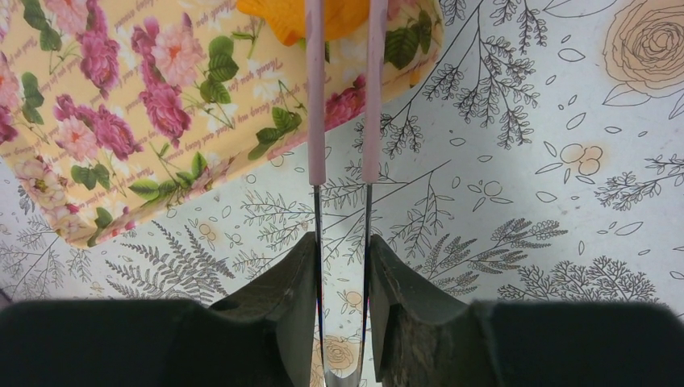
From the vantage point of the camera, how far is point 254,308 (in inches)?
2.77

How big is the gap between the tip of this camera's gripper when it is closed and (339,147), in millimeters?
58

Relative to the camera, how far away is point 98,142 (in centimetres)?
22.8

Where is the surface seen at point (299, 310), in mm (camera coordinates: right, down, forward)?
(-11, 27, 82)

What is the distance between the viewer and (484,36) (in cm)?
14.8

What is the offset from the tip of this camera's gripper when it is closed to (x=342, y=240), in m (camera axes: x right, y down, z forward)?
(-0.001, 0.007, 0.056)

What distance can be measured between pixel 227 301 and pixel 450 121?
130 millimetres

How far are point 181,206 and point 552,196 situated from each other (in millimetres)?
219

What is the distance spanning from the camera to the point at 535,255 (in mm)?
176

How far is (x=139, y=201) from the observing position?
0.779 ft

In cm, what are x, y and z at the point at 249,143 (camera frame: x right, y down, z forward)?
(-5.4, -3.1, 19.6)

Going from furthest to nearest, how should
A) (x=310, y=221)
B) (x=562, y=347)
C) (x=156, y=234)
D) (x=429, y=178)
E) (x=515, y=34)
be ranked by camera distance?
(x=156, y=234), (x=310, y=221), (x=429, y=178), (x=515, y=34), (x=562, y=347)

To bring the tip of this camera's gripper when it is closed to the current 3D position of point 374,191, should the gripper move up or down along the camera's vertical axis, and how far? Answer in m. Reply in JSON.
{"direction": "up", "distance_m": 0.022}

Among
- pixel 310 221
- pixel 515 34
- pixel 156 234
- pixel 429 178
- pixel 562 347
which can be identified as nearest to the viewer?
pixel 562 347

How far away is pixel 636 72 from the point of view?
0.138 m

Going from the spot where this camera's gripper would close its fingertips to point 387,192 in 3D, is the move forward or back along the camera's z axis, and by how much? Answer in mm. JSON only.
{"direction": "forward", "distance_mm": 37}

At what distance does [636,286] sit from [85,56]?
0.324 metres

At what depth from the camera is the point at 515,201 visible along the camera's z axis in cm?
16.9

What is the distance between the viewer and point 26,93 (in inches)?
9.09

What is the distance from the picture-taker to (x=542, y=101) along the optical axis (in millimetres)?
151

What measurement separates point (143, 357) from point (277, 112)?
16.6 centimetres

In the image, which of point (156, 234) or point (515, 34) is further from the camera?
point (156, 234)

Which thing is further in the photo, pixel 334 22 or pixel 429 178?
pixel 429 178

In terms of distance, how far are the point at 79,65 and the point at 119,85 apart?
0.030m

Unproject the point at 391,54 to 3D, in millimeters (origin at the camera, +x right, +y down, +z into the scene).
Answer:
(21, -65, 159)

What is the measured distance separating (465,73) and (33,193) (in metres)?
0.296

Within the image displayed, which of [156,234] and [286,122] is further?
[156,234]
